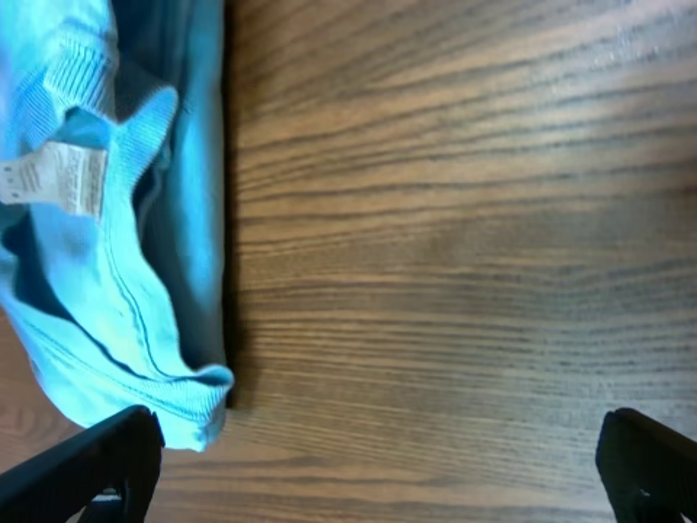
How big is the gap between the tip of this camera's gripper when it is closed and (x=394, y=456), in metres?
0.130

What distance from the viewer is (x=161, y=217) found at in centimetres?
20.6

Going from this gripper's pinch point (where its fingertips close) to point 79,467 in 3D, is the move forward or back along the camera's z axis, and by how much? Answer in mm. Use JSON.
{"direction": "back", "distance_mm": 21}

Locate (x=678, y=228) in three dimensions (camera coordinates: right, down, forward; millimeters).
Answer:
(96, -10, 129)

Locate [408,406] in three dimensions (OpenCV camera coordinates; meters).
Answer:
(0.026, 0.062, 0.200)

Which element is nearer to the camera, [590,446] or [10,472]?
[10,472]

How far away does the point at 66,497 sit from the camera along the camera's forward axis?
7.1cm

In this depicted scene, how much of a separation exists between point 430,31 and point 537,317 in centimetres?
10.3

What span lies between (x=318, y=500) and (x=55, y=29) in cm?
23.4

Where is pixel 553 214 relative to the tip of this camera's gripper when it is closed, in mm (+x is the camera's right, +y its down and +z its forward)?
(60, -50, 52)

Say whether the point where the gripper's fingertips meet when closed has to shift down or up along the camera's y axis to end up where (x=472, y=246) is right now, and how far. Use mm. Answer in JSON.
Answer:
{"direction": "up", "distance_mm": 40}

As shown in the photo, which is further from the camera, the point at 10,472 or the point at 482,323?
the point at 482,323

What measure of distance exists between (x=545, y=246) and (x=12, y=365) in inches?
17.16

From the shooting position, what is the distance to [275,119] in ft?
0.640

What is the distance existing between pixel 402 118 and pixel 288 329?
0.368 feet

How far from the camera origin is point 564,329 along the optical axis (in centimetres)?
15.5

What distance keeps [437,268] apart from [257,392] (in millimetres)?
129

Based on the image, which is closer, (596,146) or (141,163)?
(596,146)

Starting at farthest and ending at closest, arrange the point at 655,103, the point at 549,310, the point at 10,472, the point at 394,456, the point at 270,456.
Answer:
the point at 270,456, the point at 394,456, the point at 549,310, the point at 655,103, the point at 10,472

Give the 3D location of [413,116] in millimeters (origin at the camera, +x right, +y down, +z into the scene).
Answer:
(23, -51, 163)

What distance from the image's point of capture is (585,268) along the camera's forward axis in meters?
0.146

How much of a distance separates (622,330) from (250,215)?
0.157m

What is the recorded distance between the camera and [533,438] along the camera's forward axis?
0.173 meters

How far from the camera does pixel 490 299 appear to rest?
16.7cm

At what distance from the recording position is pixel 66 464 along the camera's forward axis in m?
0.071

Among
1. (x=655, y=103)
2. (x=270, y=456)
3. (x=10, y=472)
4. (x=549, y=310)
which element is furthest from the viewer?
(x=270, y=456)

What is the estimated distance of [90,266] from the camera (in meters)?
0.209
